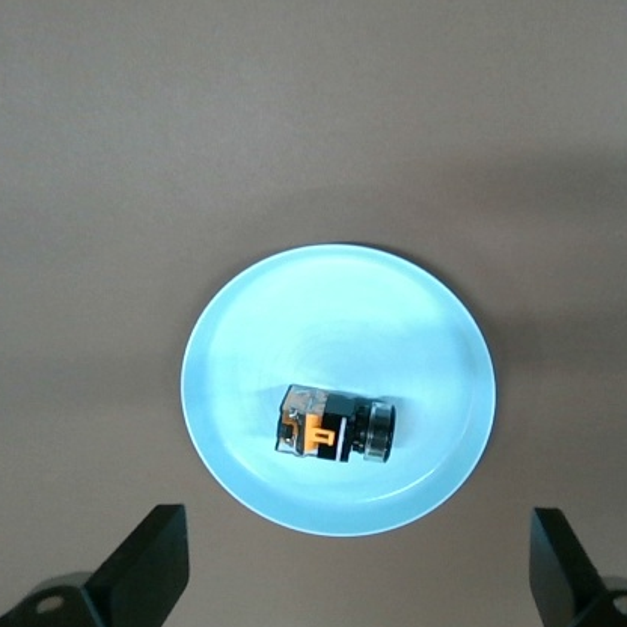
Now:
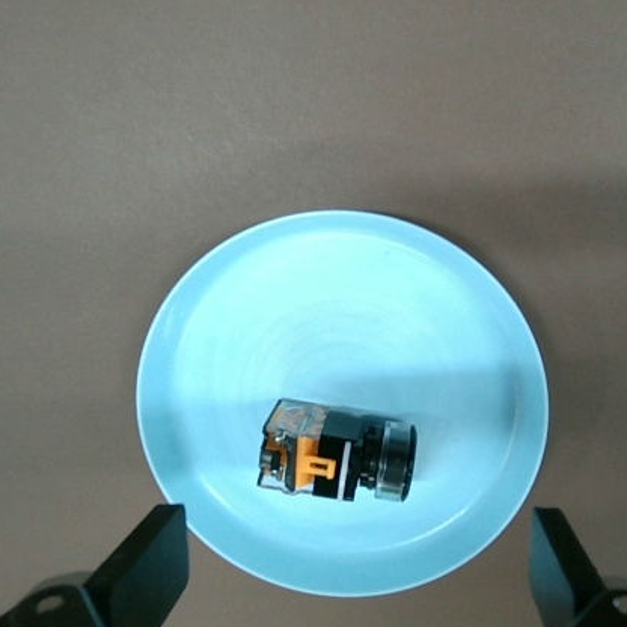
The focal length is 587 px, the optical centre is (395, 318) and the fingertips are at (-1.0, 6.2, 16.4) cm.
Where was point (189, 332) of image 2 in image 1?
[219, 335]
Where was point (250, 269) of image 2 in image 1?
[268, 286]
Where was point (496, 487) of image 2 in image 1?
[457, 452]
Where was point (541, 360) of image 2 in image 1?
[490, 358]
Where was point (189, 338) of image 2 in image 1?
[219, 340]
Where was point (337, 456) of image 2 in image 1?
[336, 428]
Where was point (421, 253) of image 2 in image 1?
[401, 275]
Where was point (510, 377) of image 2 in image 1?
[467, 369]
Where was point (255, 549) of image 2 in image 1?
[271, 500]
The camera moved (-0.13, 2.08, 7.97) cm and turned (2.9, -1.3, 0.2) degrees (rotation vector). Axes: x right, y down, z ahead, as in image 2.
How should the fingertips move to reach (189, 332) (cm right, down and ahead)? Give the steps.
Match in image 1: (219, 335)
Lens distortion: small
Without the rotation = (219, 335) rotated by (-2.9, 1.3, -0.2) degrees = (233, 365)
Shift in x = 233 − 189 = 44 px
Pixels from centre = 233 − 395 = -162 px
Depth = (focal length × move right − pixels from centre × move ahead) ÷ shift = (587 × (-0.13) − (-162) × 7.97) ÷ 44 = (-76.31 − (-1291.14)) ÷ 44 = 1214.83 ÷ 44 = 27.6 cm
Right of the camera = (x − centre x) × depth ÷ focal length = (189 − 395) × 27.6 ÷ 587 = -9.7 cm
Down from the camera = (y − centre y) × depth ÷ focal length = (332 − 318) × 27.6 ÷ 587 = 0.7 cm
From the fingertips = (right, down, depth) − fingertips = (-9.7, 0.7, 27.6) − (-1.0, 6.2, 16.4) = (-8.7, -5.5, 11.2) cm
Is that point where the fingertips would close? no
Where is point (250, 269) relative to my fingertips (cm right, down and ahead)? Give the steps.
Match in image 1: (268, 286)
Lens distortion: small
Without the rotation = (268, 286) rotated by (-2.9, 1.3, -0.2) degrees = (282, 316)
Shift in y = 316 − 269 = 47 px
Pixels from centre = 316 − 318 = -2 px
Depth = (focal length × move down − pixels from centre × move ahead) ÷ shift = (587 × 2.08 − (-2) × 7.97) ÷ 47 = (1220.96 − (-15.94)) ÷ 47 = 1236.9 ÷ 47 = 26.3 cm
Right of the camera = (x − centre x) × depth ÷ focal length = (250 − 395) × 26.3 ÷ 587 = -6.5 cm
Down from the camera = (y − centre y) × depth ÷ focal length = (269 − 318) × 26.3 ÷ 587 = -2.2 cm
From the fingertips = (right, down, depth) − fingertips = (-6.5, -2.2, 26.3) − (-1.0, 6.2, 16.4) = (-5.5, -8.4, 9.9) cm
Is that point where the fingertips would close? no
